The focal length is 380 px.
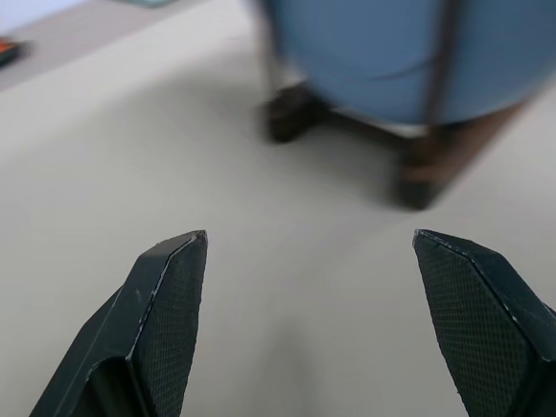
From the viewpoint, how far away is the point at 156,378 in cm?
6.4

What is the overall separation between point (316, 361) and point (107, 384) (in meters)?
0.080

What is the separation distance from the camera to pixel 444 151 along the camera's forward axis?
7.13 inches

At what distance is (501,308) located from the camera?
6.5cm

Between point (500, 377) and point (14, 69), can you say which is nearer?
point (500, 377)

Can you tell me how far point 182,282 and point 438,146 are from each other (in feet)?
0.485

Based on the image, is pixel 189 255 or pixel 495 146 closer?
pixel 189 255

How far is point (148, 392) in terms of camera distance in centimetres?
6.1

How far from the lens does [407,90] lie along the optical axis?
0.508 feet

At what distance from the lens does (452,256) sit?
0.082 metres

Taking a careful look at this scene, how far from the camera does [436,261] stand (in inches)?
3.59

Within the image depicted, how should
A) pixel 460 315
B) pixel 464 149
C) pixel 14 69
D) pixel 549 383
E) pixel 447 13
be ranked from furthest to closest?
pixel 14 69, pixel 464 149, pixel 447 13, pixel 460 315, pixel 549 383

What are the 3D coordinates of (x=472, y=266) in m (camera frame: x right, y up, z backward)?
(0.038, -0.011, -0.074)

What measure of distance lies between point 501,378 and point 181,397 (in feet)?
0.196

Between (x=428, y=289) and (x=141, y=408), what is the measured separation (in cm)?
7.2

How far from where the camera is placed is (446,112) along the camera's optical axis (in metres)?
0.158

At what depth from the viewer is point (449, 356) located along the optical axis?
0.086 metres

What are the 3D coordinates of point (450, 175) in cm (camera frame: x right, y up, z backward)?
(8.5, 1.6, -18.7)

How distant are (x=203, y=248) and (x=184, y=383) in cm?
3.4

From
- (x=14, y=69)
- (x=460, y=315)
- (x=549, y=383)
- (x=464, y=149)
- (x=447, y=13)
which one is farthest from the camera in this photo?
(x=14, y=69)

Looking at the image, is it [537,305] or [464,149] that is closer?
[537,305]

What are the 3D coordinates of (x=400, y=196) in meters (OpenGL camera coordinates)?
(0.059, 0.006, -0.183)
